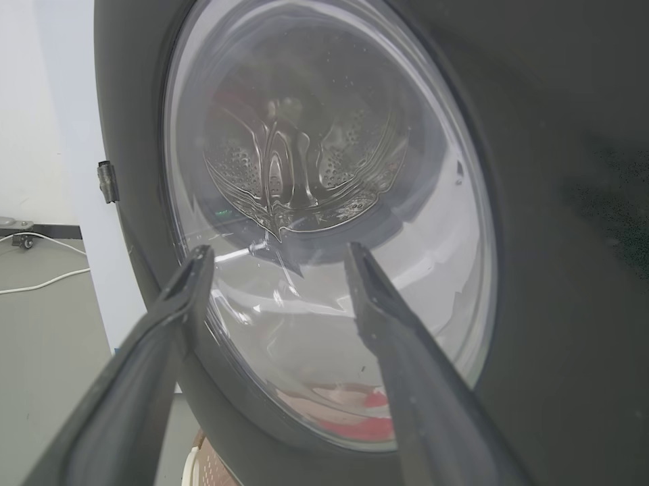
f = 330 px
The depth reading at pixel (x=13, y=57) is 728 mm.
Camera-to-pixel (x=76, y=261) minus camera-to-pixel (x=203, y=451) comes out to 506 mm.
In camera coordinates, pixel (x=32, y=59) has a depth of 736 mm.
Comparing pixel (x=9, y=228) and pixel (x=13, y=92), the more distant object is pixel (x=9, y=228).
